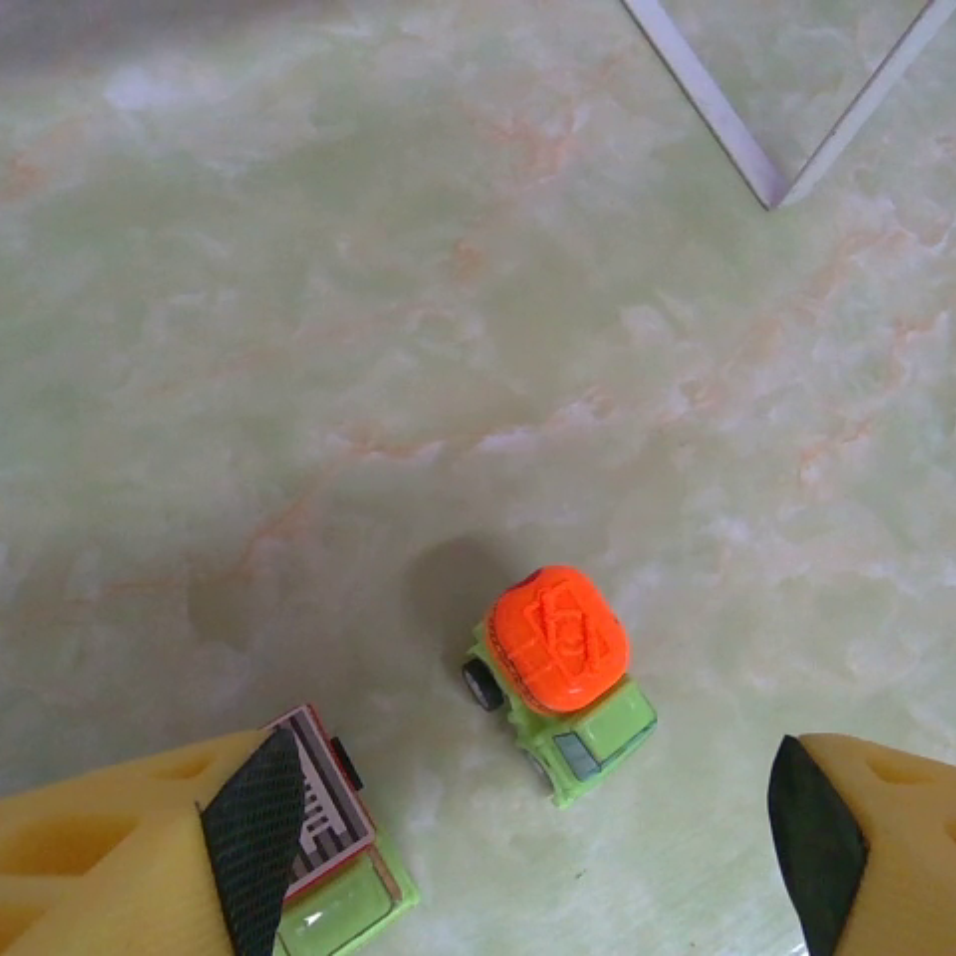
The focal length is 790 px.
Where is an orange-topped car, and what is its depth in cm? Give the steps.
Location: (550, 652)
Edge pixels: (501, 598), (625, 756)
Span in the image = √((625 - 501)² + (756 - 598)²) = 201 px
Actual span ≈ 4.3 cm
Distance = focal length × actual span / span in the image = 790 × 4.3 / 201 = 16.9 cm
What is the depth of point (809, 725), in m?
0.20
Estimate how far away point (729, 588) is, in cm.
21.3
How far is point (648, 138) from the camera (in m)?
0.26
